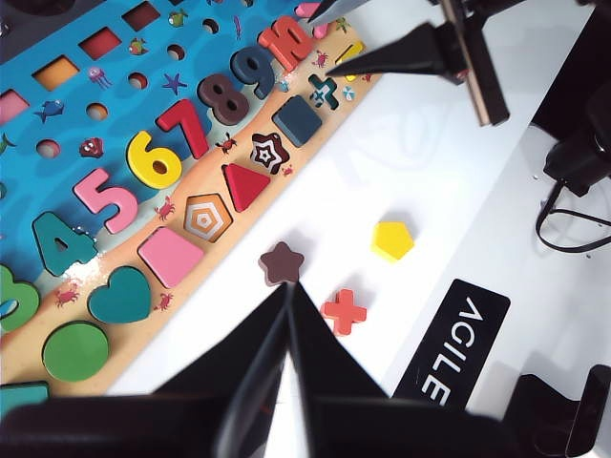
Q: Estimate the distance between the camera and point (250, 82). Tell me briefly.
A: It's about 0.355 metres away.
Q: Tell me which of point (392, 307) and point (155, 197) sits nearer to the lens. Tell me briefly.
A: Point (155, 197), it seems.
Q: Using depth, how far is point (426, 283) from point (113, 218)? Tell me briefly.
A: Somewhere around 0.256 metres.
Q: Please tell me whether point (113, 218) or point (426, 283) is farther from the camera. Tell me briefly.
A: Probably point (426, 283).
Q: What is the Euclidean distance between point (392, 307) and point (500, 80)? Tell me briefly.
A: Around 0.312 metres.
Q: Tell which is farther away: point (500, 80) or point (89, 244). Tell me briefly.
A: Point (500, 80), by depth.
